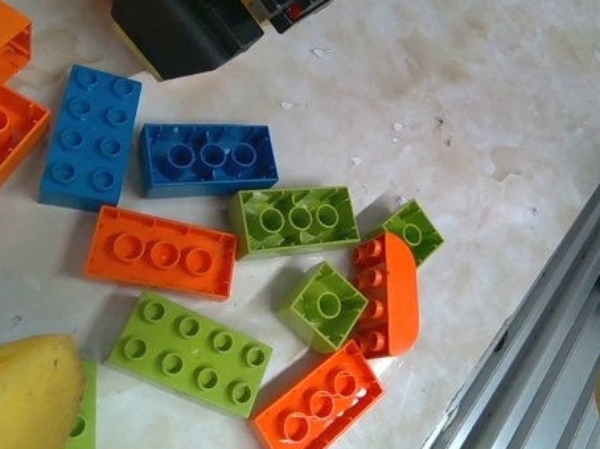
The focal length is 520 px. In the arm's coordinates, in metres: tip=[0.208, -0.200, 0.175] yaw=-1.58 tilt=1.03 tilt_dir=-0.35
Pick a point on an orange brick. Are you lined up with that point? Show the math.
Orange brick: pixel (319, 407)
Going straight down, the gripper lands at: (151, 410)
Gap right in the picture ≈ 0.075 m
Gap up in the picture ≈ 0.004 m
Picture right, in the arm's axes = (cos(yaw), sin(yaw)) = (cos(-1.58), sin(-1.58)) = (-0.009, -1.000)
Picture up, in the arm's axes = (-sin(yaw), cos(yaw)) = (1.000, -0.009)
Move = gap right × picture right + gap up × picture up = 0.075 × (-0.009, -1.000) + 0.004 × (1.000, -0.009) = (0.003, -0.075) m
Target = tip + move = (0.208, -0.200) + (0.003, -0.075) = (0.211, -0.275) m
Length of the move = √(0.003² + (-0.075)²) = 0.075 m
Lined up (within 0.02 m)? 0.075 ≥ 0.02, so no
